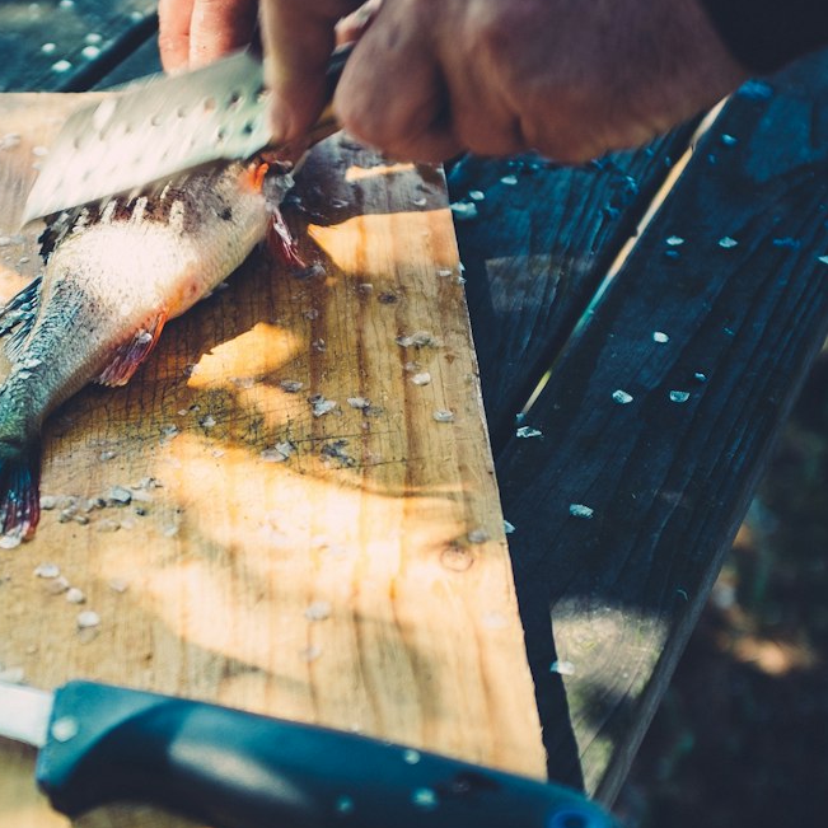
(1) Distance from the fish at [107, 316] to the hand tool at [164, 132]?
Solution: About 0.050 metres, straight-line.
